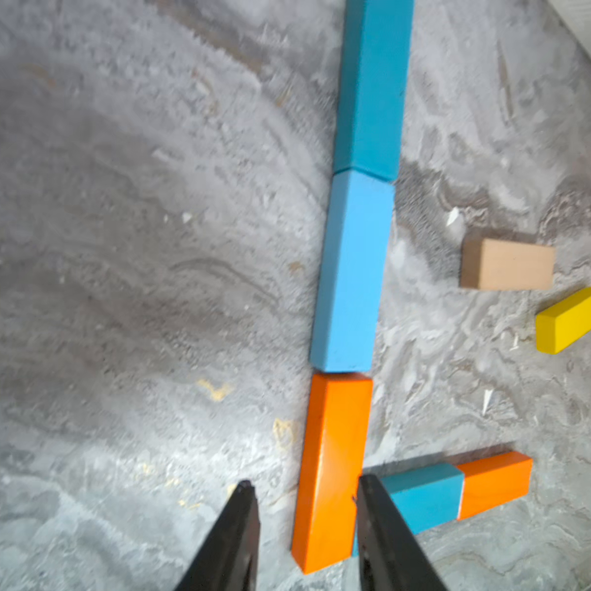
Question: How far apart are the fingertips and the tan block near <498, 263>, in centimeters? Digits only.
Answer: 18.0

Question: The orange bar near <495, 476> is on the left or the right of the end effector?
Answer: right

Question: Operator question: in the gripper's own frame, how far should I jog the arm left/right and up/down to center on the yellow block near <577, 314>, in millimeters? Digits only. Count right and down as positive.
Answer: 222, 43

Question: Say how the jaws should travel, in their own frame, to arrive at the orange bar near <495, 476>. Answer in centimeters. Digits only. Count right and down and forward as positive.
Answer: 13.4, 12.2, 9.5

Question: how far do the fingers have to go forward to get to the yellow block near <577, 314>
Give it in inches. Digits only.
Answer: 6.9

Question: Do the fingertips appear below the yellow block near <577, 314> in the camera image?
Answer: yes

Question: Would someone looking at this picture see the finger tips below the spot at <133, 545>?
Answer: no

